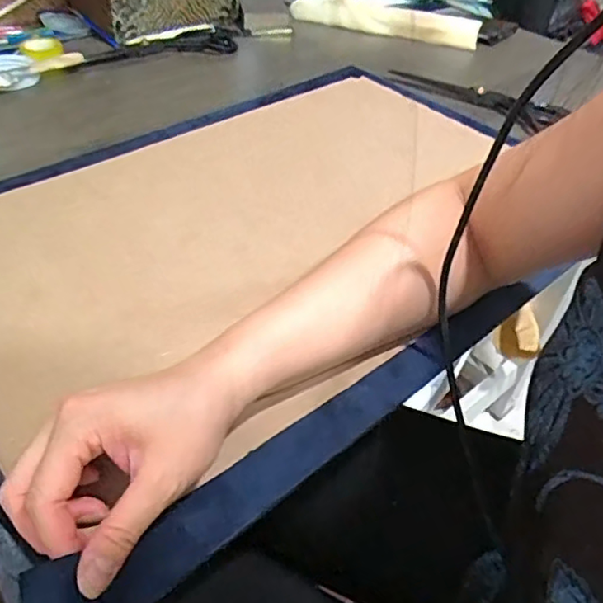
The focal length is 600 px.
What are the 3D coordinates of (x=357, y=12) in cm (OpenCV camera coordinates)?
(8.9, -46.2, 98.0)

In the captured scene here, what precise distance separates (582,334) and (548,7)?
1350 millimetres

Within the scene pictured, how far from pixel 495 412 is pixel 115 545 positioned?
46.11 inches

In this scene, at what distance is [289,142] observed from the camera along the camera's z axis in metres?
0.653

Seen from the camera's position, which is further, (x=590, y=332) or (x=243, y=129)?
(x=243, y=129)

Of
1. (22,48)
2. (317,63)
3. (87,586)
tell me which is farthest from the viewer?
(317,63)

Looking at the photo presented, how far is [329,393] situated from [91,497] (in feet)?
0.522

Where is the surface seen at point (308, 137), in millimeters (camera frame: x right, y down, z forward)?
(7, -180, 666)

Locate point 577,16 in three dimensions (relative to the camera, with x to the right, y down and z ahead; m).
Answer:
(0.666, -0.690, 1.498)

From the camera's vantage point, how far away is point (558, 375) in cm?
28.3

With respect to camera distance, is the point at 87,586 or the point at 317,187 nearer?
the point at 87,586

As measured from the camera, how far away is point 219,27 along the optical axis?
3.027ft

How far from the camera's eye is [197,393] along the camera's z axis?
307 mm

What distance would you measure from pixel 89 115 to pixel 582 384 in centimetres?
59.9

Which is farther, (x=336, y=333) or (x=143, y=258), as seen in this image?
(x=143, y=258)

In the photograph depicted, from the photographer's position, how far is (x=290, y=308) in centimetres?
36.0

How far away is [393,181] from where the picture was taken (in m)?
0.608

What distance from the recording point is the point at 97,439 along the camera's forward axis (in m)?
0.278

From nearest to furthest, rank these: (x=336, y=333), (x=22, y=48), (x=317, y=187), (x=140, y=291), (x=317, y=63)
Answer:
(x=336, y=333)
(x=140, y=291)
(x=317, y=187)
(x=22, y=48)
(x=317, y=63)

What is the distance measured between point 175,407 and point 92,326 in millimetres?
150

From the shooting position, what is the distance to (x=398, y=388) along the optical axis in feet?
1.293

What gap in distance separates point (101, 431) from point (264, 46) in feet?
2.446

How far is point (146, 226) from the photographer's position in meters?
0.513
